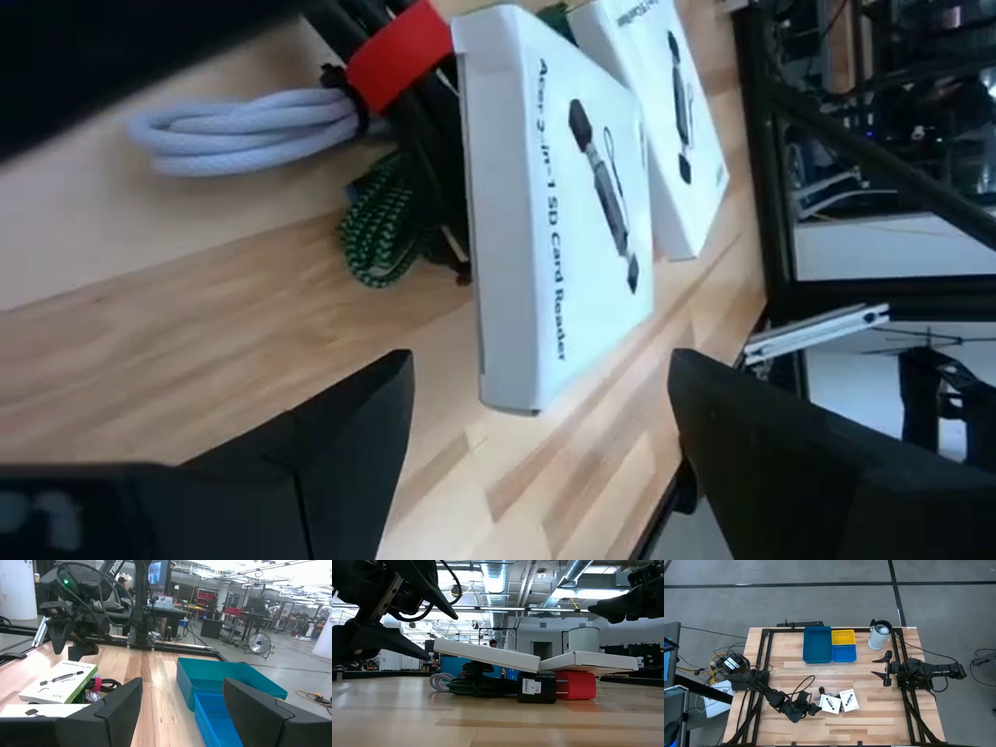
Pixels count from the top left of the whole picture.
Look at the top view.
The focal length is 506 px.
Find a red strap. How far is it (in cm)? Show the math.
Pixel: (402, 55)
Edge pixels: (378, 32), (419, 78)
Apparent span = √((419 - 378)² + (78 - 32)²) = 62 px
Physical span ≈ 1.4 cm
Distance = focal length · physical span / apparent span = 506 · 1.4 / 62 = 11.4 cm
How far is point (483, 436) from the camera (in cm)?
20.3
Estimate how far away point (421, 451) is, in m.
0.18
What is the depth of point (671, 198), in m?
0.22
